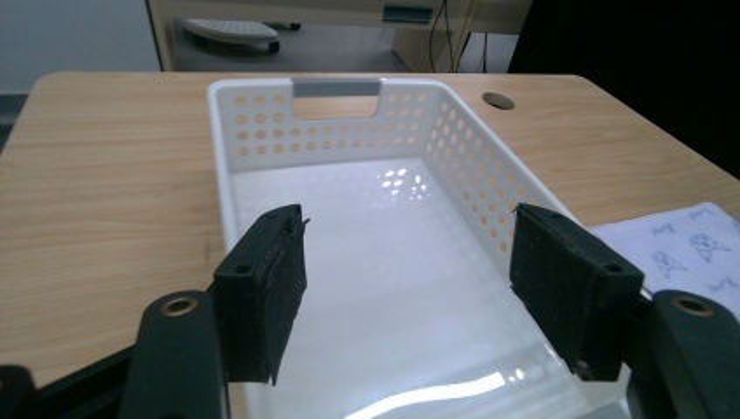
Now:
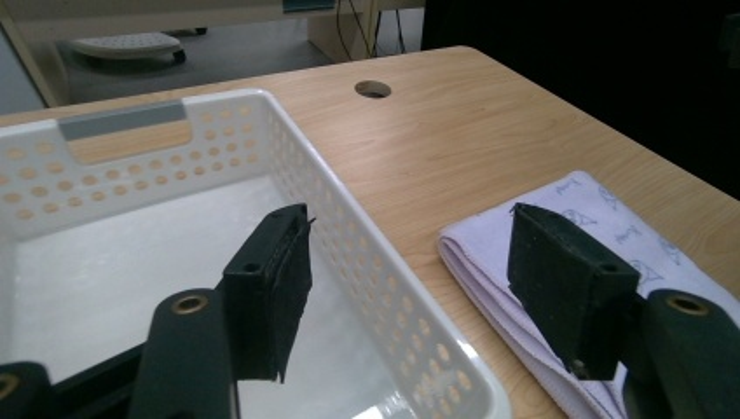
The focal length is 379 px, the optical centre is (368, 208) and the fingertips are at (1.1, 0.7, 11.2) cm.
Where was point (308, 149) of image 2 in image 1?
[490, 136]
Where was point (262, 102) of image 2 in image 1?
[440, 92]
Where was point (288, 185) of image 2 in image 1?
[442, 169]
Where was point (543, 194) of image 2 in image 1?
[676, 217]
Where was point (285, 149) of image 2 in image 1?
[457, 134]
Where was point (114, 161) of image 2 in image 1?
[317, 121]
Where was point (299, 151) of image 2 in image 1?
[476, 137]
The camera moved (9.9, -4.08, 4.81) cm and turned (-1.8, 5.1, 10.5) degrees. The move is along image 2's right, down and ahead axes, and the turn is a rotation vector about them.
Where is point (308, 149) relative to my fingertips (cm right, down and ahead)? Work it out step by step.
In image 1: (490, 136)
Lens distortion: small
Without the rotation = (490, 136) rotated by (1.8, -5.1, -10.5) degrees = (439, 108)
Parallax in x = 439 - 308 = 131 px
Pixels from centre = 439 - 368 = 71 px
Depth = (focal length · move right - pixels from centre · move ahead) / parallax = (379 · 9.9 - 71 · 4.81) / 131 = (3752.1 - 341.51) / 131 = 3410.59 / 131 = 26.0 cm
Right of the camera = (x - centre x) · depth / focal length = (308 - 368) · 26.0 / 379 = -4.1 cm
Down from the camera = (y - centre y) · depth / focal length = (149 - 208) · 26.0 / 379 = -4.0 cm
From the fingertips = (right, down, depth) - fingertips = (-4.1, -4.0, 26.0) - (1.1, 0.7, 11.2) = (-5.2, -4.7, 14.8) cm
Between the fingers? no
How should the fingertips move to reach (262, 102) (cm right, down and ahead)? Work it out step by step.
In image 1: (440, 92)
Lens distortion: small
Without the rotation = (440, 92) rotated by (1.8, -5.1, -10.5) degrees = (383, 72)
Parallax in x = 383 - 262 = 121 px
Pixels from centre = 383 - 368 = 15 px
Depth = (focal length · move right - pixels from centre · move ahead) / parallax = (379 · 9.9 - 15 · 4.81) / 121 = (3752.1 - 72.15) / 121 = 3679.95 / 121 = 30.4 cm
Right of the camera = (x - centre x) · depth / focal length = (262 - 368) · 30.4 / 379 = -8.5 cm
Down from the camera = (y - centre y) · depth / focal length = (102 - 208) · 30.4 / 379 = -8.5 cm
From the fingertips = (right, down, depth) - fingertips = (-8.5, -8.5, 30.4) - (1.1, 0.7, 11.2) = (-9.6, -9.2, 19.2) cm
Between the fingers? no
